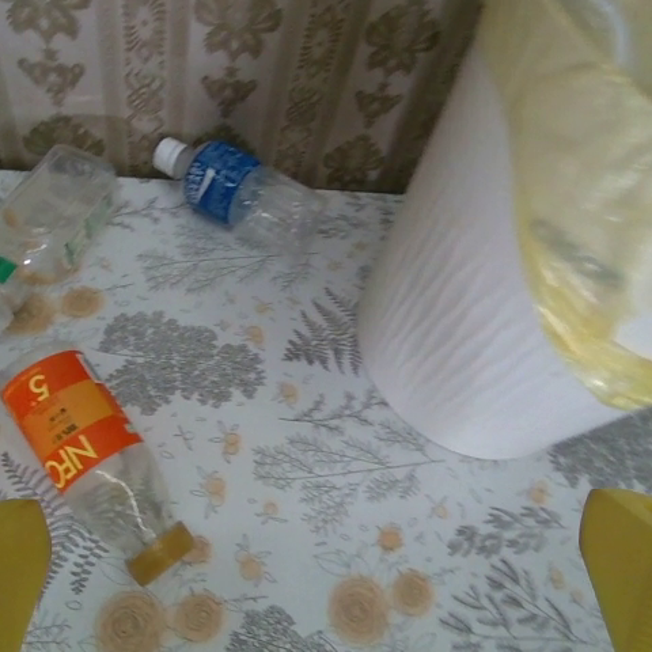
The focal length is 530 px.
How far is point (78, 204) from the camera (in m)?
0.413
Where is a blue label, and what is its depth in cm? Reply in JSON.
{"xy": [219, 169], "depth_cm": 45.6}
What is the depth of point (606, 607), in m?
0.086
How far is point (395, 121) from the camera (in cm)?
52.4
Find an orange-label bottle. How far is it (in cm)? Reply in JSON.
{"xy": [74, 424], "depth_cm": 31.6}
